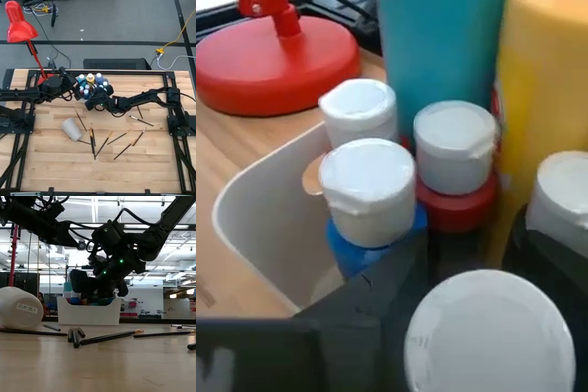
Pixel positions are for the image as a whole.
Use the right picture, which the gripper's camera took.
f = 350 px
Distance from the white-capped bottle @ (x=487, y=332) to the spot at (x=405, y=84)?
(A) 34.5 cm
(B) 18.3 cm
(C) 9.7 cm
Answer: C
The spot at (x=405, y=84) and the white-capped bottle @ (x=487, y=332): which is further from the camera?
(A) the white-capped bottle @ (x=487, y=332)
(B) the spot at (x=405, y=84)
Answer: B
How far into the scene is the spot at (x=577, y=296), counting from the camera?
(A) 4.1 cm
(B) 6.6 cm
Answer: B
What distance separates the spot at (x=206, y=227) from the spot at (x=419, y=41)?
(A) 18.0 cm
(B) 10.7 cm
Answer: A
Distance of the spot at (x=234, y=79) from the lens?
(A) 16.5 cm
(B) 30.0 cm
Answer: B
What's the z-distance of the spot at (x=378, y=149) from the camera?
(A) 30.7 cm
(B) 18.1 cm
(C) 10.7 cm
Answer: C
